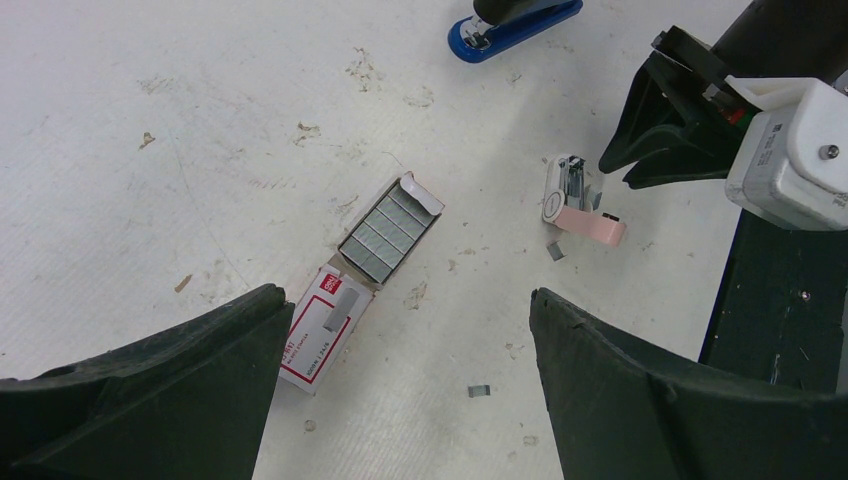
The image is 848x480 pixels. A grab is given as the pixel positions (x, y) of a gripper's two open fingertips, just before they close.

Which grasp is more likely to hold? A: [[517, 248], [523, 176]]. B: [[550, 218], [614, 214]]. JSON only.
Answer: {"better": "B", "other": "misses"}

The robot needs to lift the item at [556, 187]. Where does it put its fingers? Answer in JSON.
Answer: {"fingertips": [[528, 185], [598, 208]]}

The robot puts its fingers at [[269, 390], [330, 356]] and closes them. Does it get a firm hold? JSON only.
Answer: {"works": false, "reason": "finger_hits_object"}

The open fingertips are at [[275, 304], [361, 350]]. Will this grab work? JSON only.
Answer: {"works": true}

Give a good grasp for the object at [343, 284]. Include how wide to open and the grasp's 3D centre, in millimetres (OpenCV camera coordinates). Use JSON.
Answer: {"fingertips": [[266, 285], [376, 354]], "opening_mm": 78, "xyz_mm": [-60, 45, 261]}

